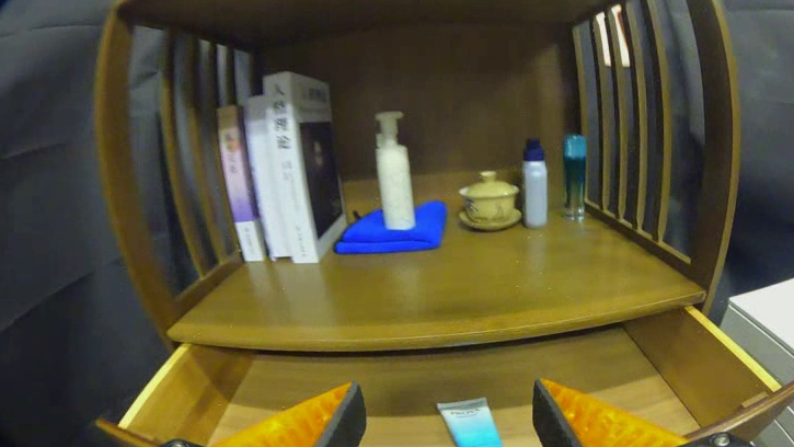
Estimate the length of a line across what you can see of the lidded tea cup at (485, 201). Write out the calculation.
Actual span: about 7.3 cm
Endpoints: (462, 201), (516, 201)
Span in the image = 516 - 462 = 54 px
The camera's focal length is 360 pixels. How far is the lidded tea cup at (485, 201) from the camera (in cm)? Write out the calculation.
Distance from the camera = focal length * actual span / span in the image = 360 * 7.3 / 54 = 48.7 cm
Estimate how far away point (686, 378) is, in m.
0.264
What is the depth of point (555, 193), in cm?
60.9
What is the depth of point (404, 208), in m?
0.491
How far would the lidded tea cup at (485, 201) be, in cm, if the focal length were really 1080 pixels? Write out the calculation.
Distance from the camera = focal length * actual span / span in the image = 1080 * 7.3 / 54 = 146.0 cm
